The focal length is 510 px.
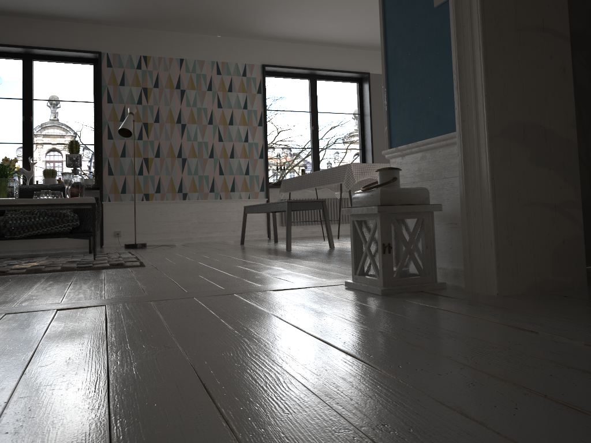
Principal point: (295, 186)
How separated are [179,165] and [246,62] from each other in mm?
1855

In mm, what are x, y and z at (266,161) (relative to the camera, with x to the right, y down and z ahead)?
(-425, -378, 7592)

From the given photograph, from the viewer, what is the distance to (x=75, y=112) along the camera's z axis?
117 feet

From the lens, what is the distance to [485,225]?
179 centimetres

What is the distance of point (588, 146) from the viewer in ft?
8.36

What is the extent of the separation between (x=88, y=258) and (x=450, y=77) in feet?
11.4

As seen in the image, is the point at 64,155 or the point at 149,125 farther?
the point at 64,155

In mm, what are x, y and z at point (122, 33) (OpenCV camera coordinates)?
(-2385, -2112, 7022)

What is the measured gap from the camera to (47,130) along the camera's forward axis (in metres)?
34.8

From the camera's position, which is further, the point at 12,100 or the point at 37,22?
the point at 12,100

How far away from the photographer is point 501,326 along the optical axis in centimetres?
129

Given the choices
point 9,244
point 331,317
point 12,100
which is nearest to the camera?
point 331,317

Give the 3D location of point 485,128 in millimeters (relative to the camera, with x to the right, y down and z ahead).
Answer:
(664, -204, 1783)

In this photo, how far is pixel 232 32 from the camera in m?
7.35

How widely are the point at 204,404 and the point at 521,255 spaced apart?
1.36 metres

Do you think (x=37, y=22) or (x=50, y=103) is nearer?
(x=37, y=22)

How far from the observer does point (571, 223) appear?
6.17 feet

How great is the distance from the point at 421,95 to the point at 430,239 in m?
0.64

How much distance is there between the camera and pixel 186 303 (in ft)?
5.94

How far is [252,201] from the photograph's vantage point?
7.49 metres

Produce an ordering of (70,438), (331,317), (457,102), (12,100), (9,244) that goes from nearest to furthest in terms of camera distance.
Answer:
(70,438) < (331,317) < (457,102) < (9,244) < (12,100)

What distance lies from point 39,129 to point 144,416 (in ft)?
125

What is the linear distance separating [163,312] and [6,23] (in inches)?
251
